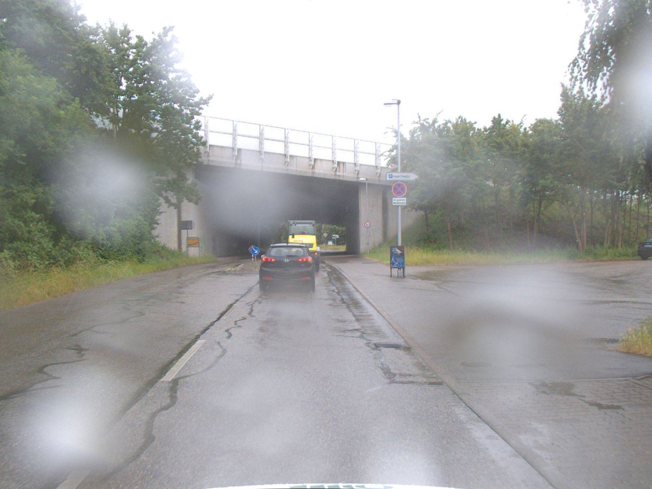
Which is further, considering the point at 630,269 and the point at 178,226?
the point at 178,226

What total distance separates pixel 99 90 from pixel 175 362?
1195 inches

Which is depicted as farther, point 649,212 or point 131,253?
point 131,253

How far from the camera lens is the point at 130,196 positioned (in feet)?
111

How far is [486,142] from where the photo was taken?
5633cm

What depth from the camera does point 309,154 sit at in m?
58.8

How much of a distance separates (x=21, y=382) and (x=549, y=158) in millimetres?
37593

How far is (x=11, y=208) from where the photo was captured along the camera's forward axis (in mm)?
18664

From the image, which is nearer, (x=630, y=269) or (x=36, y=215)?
(x=36, y=215)

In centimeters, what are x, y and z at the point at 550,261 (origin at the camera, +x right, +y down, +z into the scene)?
(1308, 96, 3876)

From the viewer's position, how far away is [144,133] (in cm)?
4530

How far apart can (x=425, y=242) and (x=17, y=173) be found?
139ft

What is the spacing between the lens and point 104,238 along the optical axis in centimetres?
2915

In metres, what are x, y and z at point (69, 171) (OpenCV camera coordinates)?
(-8.65, -2.33, 21.90)

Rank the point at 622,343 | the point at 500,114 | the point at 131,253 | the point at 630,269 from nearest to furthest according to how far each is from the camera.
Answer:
1. the point at 622,343
2. the point at 630,269
3. the point at 131,253
4. the point at 500,114

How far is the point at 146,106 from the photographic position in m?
37.8

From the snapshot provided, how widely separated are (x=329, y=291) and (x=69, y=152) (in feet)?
32.5

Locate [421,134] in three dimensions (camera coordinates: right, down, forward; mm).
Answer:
(8434, -9241, 58318)

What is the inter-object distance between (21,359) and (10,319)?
4.77 metres

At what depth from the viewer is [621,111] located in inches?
395

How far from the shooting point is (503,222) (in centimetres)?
6221

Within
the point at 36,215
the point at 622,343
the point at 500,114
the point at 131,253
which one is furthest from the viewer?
the point at 500,114

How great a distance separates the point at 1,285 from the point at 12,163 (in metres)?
8.97
